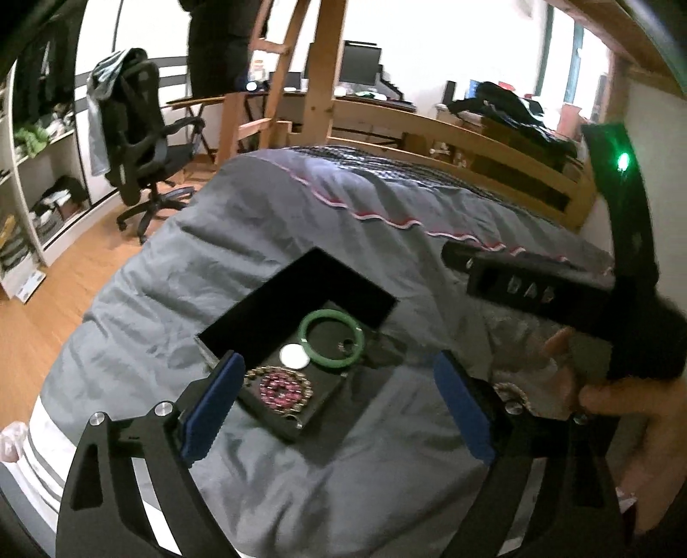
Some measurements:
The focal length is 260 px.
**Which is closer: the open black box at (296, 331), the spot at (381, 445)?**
the spot at (381, 445)

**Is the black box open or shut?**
The black box is open.

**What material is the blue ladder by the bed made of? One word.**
Wood, but it's brown, not blue.

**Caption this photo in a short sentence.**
A gripper reaches over a bed where some jewellery has been set out.

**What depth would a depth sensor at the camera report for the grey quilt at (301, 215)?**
15.5 inches

